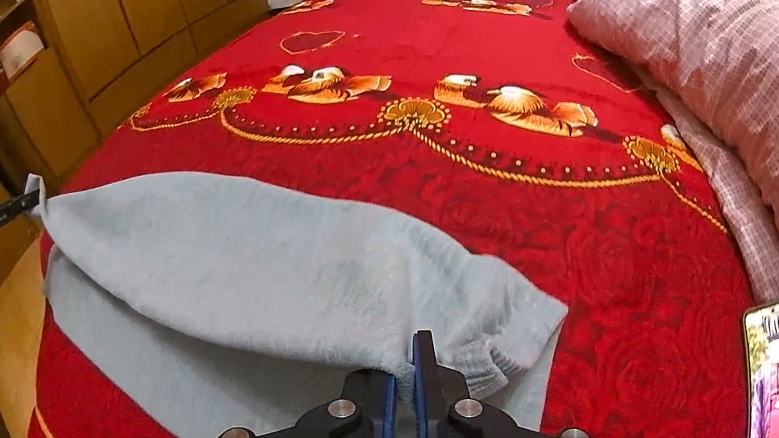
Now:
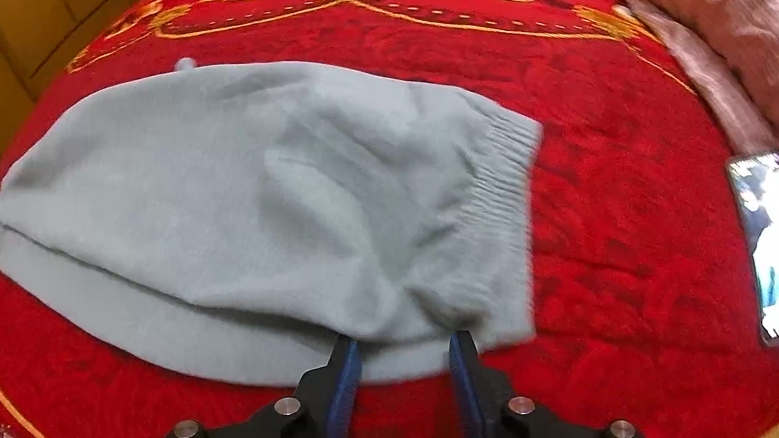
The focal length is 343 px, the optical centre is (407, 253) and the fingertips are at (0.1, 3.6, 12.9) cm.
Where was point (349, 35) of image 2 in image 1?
[409, 182]
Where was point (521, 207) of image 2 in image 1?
[538, 390]
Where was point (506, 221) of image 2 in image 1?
[522, 402]
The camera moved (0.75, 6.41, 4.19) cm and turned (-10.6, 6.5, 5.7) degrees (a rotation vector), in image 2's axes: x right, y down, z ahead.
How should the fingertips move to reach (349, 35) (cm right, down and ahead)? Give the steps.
Match in image 1: (409, 182)
Lens distortion: too large to triangulate
Estimated depth ≈ 23.8 cm
Right of the camera ≈ -4.7 cm
Down from the camera ≈ -17.9 cm
Offset = (right, down, depth) - fingertips = (-4.7, -17.9, 23.8) - (0.1, 3.6, 12.9) = (-4.8, -21.5, 10.9) cm
Is that point where the fingertips would close? no
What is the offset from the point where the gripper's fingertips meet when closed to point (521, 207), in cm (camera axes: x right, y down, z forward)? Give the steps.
Match in image 1: (538, 390)
Lens distortion: too large to triangulate
Estimated depth ≈ 15.8 cm
Right of the camera ≈ 5.5 cm
Down from the camera ≈ -2.2 cm
Offset = (right, down, depth) - fingertips = (5.5, -2.2, 15.8) - (0.1, 3.6, 12.9) = (5.4, -5.8, 2.9) cm
Is that point where the fingertips would close? no
